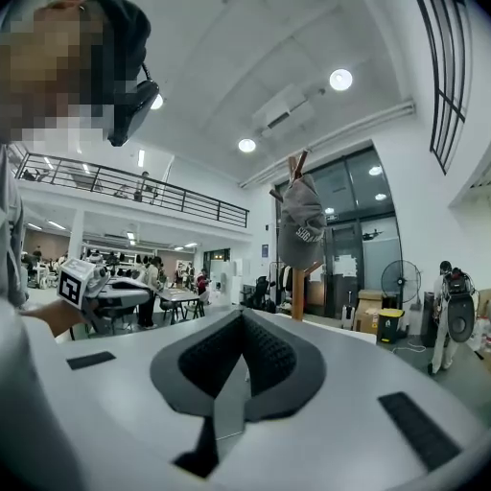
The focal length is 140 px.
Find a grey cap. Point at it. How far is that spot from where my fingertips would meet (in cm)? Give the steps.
Where the fingertips would meet: pixel (235, 310), depth ≈ 10.7 cm
Grey cap: pixel (302, 221), depth ≈ 31.7 cm
Forward = object depth − fingertip depth = 31.7 − 10.7 = 21.0 cm
Right of the fingertips ≈ 14.0 cm
Down from the fingertips ≈ -10.2 cm
Total distance = √(forward² + right² + down²) = √(21.0² + 14.0² + (-10.2)²) = 27.2 cm
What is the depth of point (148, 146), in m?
4.168
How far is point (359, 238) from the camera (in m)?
2.917
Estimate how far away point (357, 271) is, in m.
2.871
